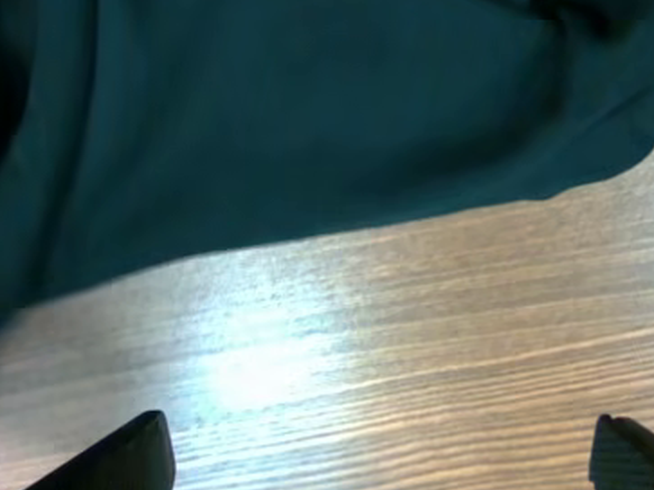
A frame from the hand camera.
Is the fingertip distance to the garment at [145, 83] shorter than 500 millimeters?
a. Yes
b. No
a.

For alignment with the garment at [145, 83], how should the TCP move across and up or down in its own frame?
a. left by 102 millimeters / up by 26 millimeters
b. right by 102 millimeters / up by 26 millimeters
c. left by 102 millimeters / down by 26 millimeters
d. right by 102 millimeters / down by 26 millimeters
a.

